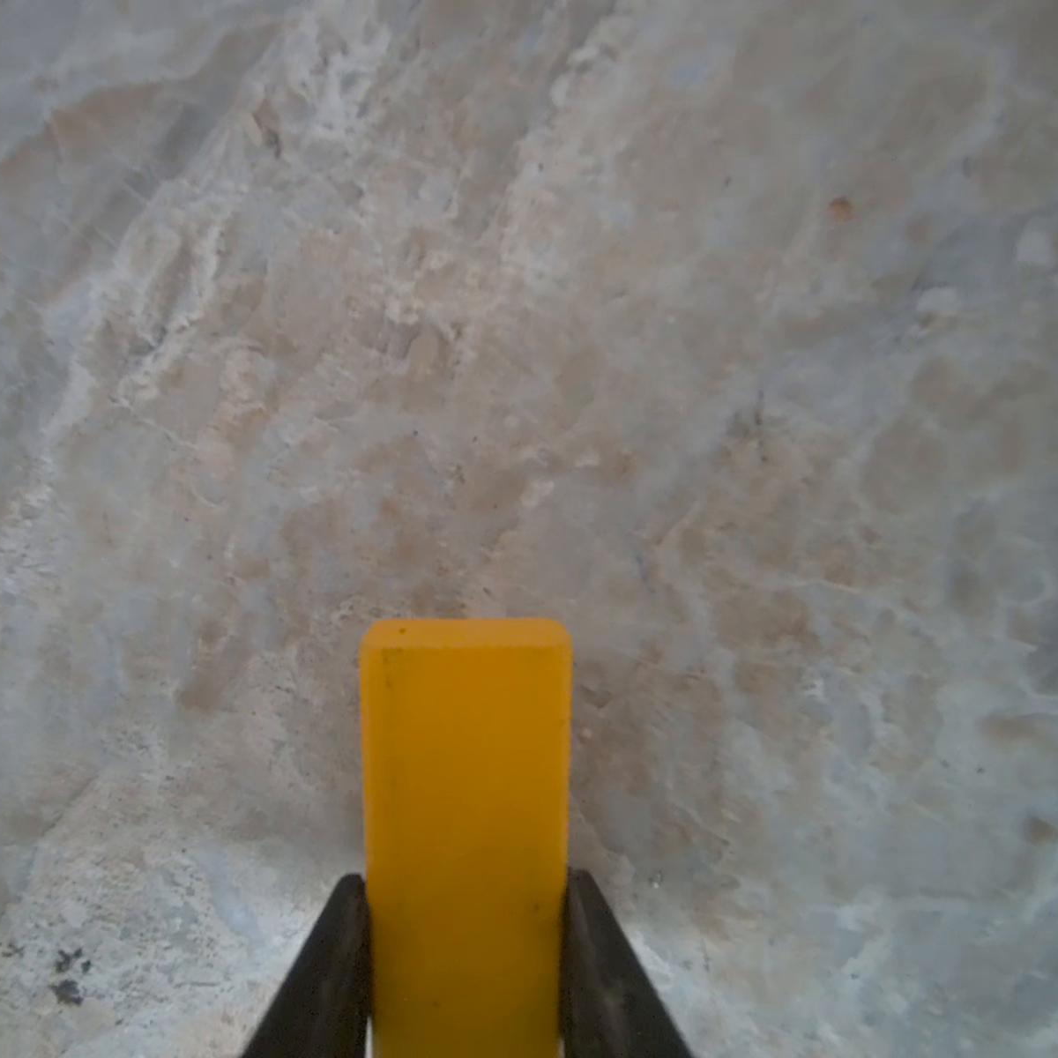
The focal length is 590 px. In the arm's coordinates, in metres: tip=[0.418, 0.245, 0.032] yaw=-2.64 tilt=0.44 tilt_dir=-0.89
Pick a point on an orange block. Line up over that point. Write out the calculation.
Orange block: at (465, 750)
Where the gripper would land: (459, 900)
Error right in the picture ~ 0.001 m
Error up in the picture ~ 0.028 m
Picture right, in the arm's axes = (cos(yaw), sin(yaw)) = (cos(-2.64), sin(-2.64)) = (-0.877, -0.481)
Picture up, in the arm's axes = (-sin(yaw), cos(yaw)) = (0.481, -0.877)
Move = error right * picture right + error up * picture up = 0.001 * (-0.877, -0.481) + 0.028 * (0.481, -0.877) = (0.013, -0.025) m
New position = tip + move = (0.418, 0.245) + (0.013, -0.025) = (0.431, 0.220) m
Length of the move = sqrt(0.013**2 + (-0.025)**2) = 0.028 m
Already lined up (within 0.02 m)? 0.028 >= 0.02, so no
